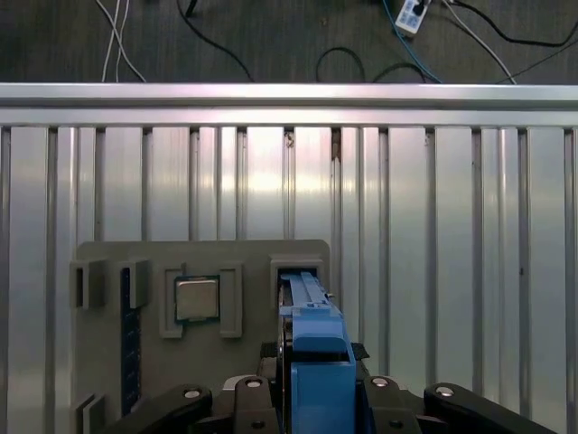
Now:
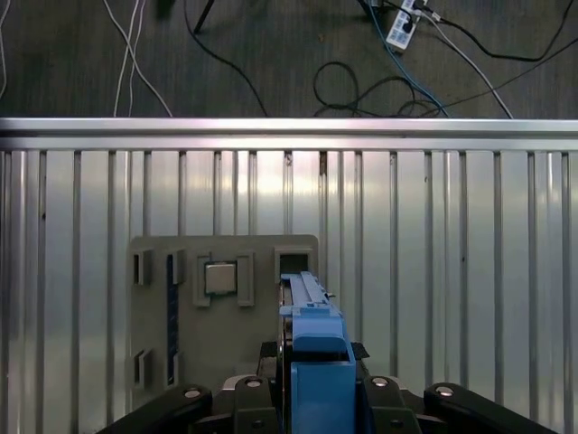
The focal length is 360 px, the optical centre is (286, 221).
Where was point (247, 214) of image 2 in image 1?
[235, 215]
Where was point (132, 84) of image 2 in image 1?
[118, 72]
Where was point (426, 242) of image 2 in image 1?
[474, 250]
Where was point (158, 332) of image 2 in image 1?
[113, 372]
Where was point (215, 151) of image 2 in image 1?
[191, 127]
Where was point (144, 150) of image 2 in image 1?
[96, 126]
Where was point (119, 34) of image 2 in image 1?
[105, 18]
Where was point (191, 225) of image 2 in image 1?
[158, 229]
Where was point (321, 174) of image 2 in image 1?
[334, 159]
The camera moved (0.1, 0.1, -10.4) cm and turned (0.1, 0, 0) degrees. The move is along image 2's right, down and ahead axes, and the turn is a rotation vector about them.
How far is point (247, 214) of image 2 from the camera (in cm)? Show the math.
In image 1: (235, 215)
Lens distortion: small
Corrected for the turn = (235, 215) rotated by (-0.1, 0, 0) degrees = (235, 216)
Parallax in x = 235 − 247 = -12 px
Pixels from centre = 235 − 286 = -51 px
Depth = (focal length × move right − pixels from centre × move ahead) / parallax = (360 × 0.1 − (-51) × (-10.4)) / (-12) = (36 − 530.4) / (-12) = -494.4 / (-12) = 41.2 cm
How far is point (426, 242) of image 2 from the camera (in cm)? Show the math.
In image 1: (474, 250)
Lens distortion: small
Corrected for the turn = (474, 250) rotated by (-0.1, 0, 0) degrees = (474, 251)
Parallax in x = 474 − 426 = 48 px
Pixels from centre = 474 − 286 = 188 px
Depth = (focal length × move right − pixels from centre × move ahead) / parallax = (360 × 0.1 − 188 × (-10.4)) / 48 = (36 − (-1955.2)) / 48 = 1991.2 / 48 = 41.5 cm
